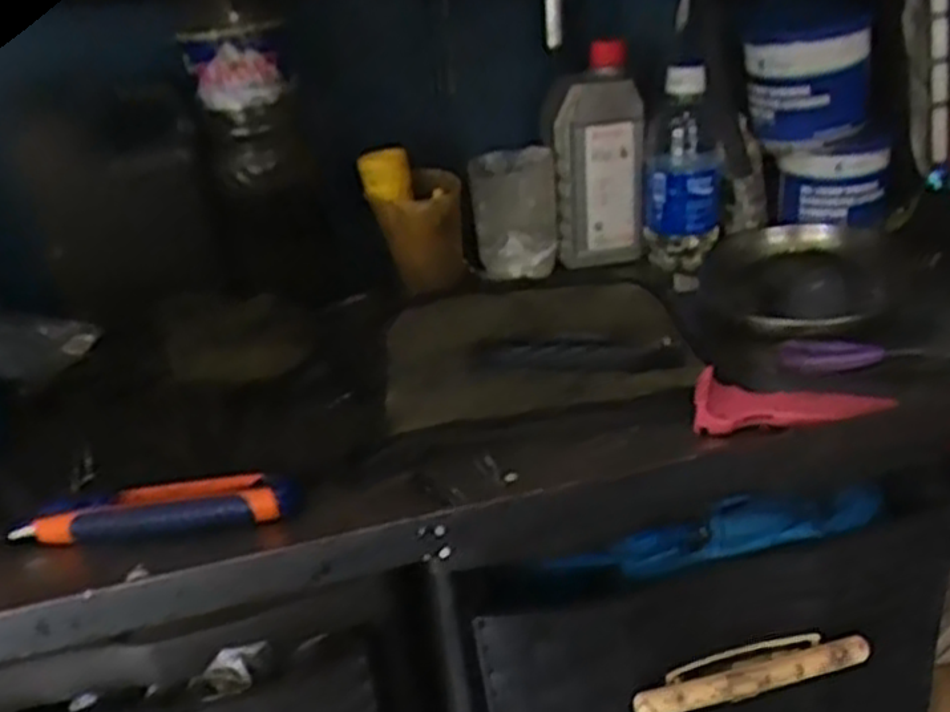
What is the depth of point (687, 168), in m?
0.77
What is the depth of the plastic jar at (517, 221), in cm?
80.0
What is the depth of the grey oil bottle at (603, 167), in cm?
80.3
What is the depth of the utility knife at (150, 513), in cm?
51.9
